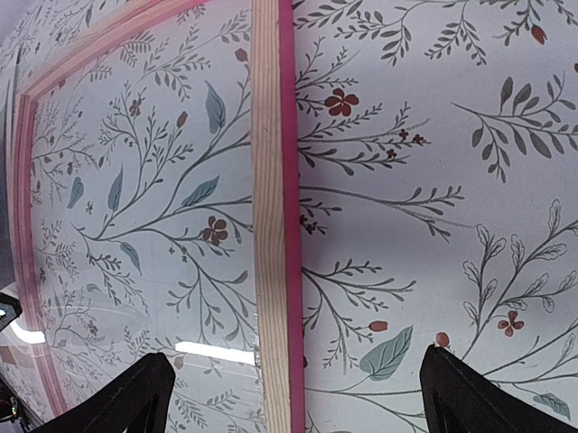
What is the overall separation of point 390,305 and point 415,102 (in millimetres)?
90

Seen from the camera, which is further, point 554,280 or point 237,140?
point 237,140

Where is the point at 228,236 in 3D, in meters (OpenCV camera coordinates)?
(-0.032, 0.011, 0.156)

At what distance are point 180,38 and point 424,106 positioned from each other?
0.152 m

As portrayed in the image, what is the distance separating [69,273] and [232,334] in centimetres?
17.7

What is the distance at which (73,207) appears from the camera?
21.4 cm

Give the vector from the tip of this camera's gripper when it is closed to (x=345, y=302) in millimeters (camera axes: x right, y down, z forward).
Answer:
(24, -13, 42)

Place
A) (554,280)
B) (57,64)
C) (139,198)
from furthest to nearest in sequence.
(57,64) → (139,198) → (554,280)

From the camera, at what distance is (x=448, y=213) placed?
118mm

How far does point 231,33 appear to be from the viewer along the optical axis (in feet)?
0.501

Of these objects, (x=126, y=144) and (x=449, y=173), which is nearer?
(x=449, y=173)

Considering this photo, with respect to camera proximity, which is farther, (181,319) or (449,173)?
(181,319)

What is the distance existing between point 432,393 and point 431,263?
0.054 meters

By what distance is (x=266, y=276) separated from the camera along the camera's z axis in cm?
13.7

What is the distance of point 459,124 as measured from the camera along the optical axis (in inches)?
4.50

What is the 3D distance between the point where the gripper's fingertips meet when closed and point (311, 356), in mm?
52

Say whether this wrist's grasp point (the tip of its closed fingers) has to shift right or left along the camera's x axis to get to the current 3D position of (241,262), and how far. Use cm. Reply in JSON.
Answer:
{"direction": "left", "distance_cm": 2.6}

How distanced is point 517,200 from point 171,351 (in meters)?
0.210

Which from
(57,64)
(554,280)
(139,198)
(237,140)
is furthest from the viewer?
(57,64)

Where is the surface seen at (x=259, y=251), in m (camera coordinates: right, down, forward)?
(-0.014, 0.016, 0.139)

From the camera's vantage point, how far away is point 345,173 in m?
0.133

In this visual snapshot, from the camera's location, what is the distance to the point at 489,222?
0.364 ft

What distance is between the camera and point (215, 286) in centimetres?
16.0

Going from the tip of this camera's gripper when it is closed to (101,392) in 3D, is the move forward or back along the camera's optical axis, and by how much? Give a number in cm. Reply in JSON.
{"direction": "back", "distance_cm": 2.9}

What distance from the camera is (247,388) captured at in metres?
0.156

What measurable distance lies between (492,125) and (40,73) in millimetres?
428

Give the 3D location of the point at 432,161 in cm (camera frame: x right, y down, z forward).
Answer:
(6.0, -2.2, 11.9)
